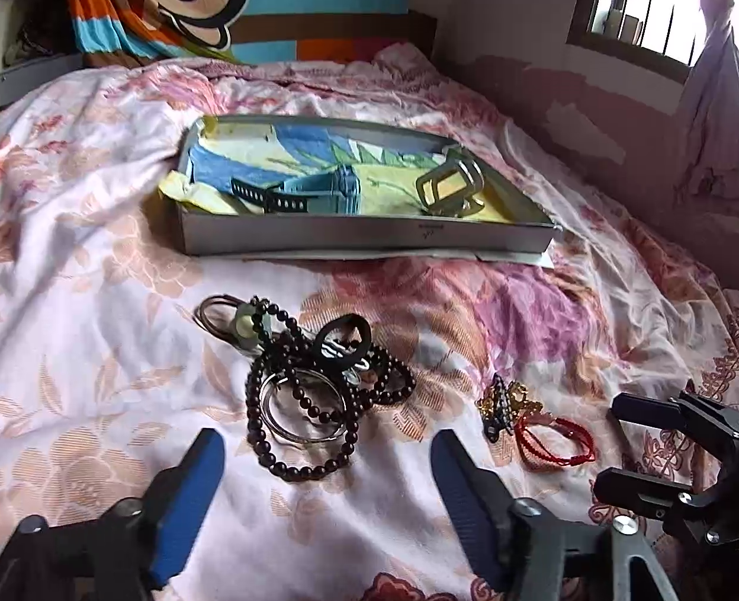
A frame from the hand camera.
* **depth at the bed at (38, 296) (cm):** 13.2
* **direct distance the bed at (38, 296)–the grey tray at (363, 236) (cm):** 21.6
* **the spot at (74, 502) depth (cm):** 7.2
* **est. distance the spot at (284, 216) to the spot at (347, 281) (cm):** 7.5
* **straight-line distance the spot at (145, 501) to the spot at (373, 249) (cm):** 23.6
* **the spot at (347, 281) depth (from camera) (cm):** 27.9
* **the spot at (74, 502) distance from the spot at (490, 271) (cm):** 29.8
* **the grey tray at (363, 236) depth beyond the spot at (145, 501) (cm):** 19.9
